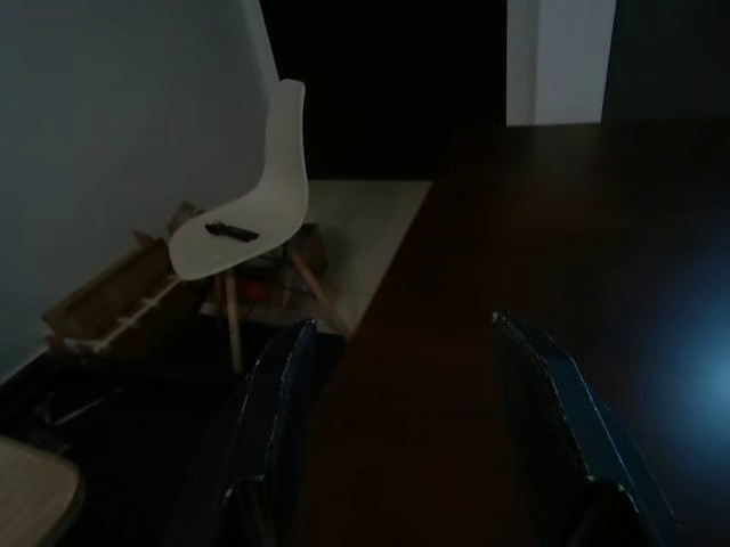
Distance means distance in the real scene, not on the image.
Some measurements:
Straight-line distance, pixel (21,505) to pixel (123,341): 1.123 m.
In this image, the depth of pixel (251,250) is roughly 1.054 m.
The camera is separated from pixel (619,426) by 0.073 m.
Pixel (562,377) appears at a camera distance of 0.081 m.
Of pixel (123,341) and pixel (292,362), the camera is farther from pixel (123,341).
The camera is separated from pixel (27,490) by 0.256 m.
